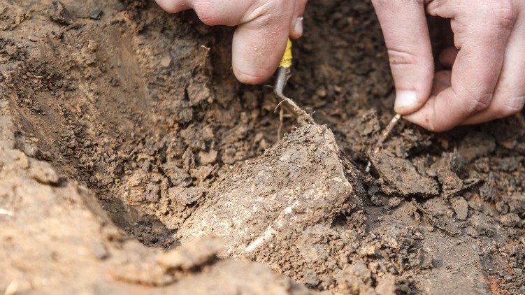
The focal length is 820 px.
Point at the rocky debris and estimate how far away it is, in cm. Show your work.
Pixel: (276, 192)
Endpoints: (184, 237), (340, 159)
Size in the image = sqrt((340 - 184)^2 + (237 - 159)^2) = 174 px
Actual size ≈ 7.0 cm
Depth = focal length * actual size / size in the image = 820 * 7.0 / 174 = 33.0 cm
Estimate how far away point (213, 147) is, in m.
0.372
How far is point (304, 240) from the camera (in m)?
0.316
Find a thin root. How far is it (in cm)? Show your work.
Pixel: (383, 138)
Endpoints: (365, 170), (397, 114)
Size in the image = sqrt((397 - 365)^2 + (170 - 114)^2) = 64 px
Actual size ≈ 3.0 cm
Depth = focal length * actual size / size in the image = 820 * 3.0 / 64 = 38.4 cm
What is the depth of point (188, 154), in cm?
36.5
